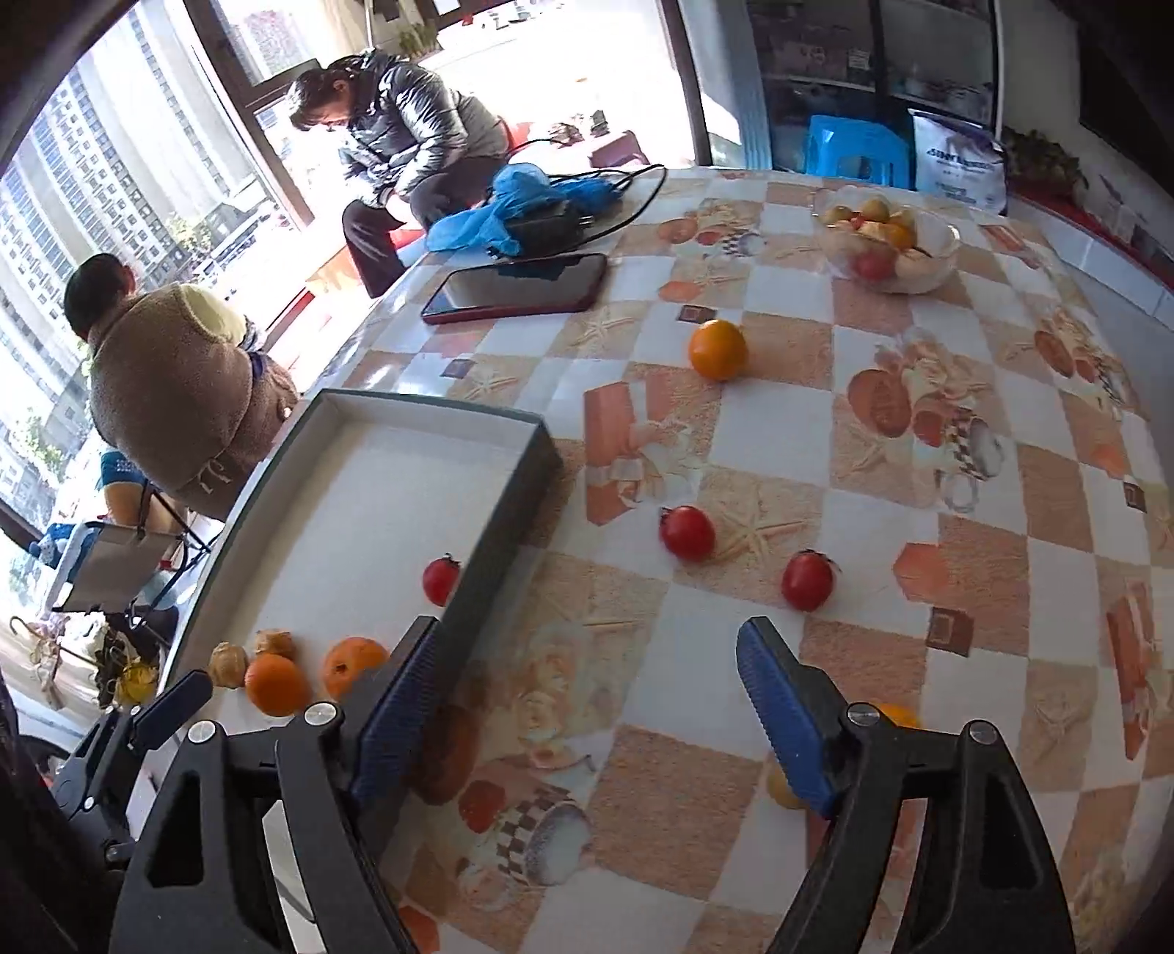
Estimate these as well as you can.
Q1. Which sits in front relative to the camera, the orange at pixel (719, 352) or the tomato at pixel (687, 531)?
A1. The tomato.

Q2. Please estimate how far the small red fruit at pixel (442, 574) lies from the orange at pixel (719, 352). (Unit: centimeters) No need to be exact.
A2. 18 centimeters.

